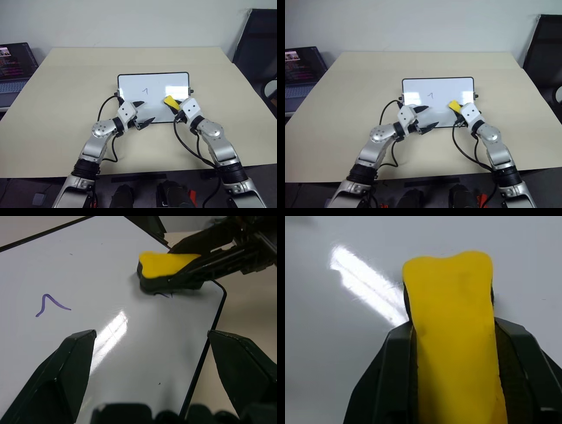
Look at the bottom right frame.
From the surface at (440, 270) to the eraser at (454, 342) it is 28 millimetres.
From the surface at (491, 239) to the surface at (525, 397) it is 93 millimetres.
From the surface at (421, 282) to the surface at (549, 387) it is 56 millimetres.
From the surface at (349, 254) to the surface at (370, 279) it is 18 millimetres.
